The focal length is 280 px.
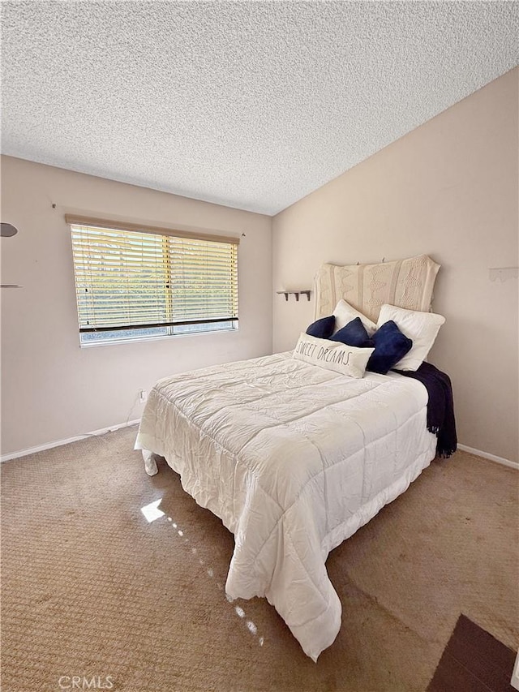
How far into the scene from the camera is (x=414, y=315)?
91.8 inches

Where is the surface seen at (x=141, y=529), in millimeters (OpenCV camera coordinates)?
(-661, 1027, 1591)

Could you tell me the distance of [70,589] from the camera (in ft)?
4.16

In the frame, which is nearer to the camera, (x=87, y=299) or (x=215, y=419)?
(x=215, y=419)

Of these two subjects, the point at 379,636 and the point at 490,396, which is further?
the point at 490,396

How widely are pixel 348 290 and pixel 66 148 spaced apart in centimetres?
264

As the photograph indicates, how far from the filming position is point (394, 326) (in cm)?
231

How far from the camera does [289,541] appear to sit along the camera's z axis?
1.02 meters

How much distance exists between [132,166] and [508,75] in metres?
2.82

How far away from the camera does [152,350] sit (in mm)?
2975

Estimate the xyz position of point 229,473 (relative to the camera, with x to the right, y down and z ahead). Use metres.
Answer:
(-0.13, 0.57, 1.28)

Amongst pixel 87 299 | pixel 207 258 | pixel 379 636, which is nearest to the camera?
pixel 379 636

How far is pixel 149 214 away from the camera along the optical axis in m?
2.80

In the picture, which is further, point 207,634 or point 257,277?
point 257,277

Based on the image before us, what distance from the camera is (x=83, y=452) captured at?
239cm

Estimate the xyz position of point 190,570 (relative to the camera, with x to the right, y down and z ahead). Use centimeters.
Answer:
(-32, 106, 134)

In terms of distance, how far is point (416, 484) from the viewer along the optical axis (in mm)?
1920

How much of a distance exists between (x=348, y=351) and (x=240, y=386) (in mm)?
905

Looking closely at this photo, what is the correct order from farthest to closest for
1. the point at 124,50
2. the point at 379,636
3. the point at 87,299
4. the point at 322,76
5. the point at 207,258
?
the point at 207,258 > the point at 87,299 > the point at 322,76 > the point at 124,50 > the point at 379,636

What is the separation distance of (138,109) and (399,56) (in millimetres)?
1608

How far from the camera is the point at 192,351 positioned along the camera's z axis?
10.7ft

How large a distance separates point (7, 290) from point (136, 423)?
5.14 ft

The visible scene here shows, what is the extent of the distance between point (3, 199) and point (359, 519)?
319cm
